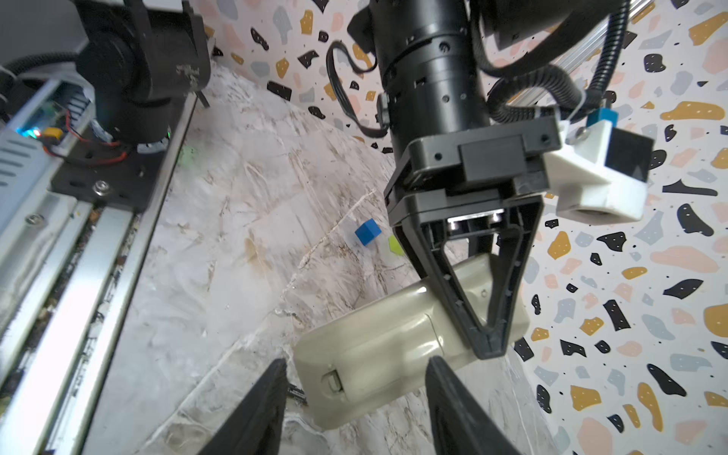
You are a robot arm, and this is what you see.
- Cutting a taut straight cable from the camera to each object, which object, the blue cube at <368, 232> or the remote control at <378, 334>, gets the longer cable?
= the blue cube
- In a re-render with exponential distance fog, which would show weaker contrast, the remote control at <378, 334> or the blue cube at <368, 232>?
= the blue cube
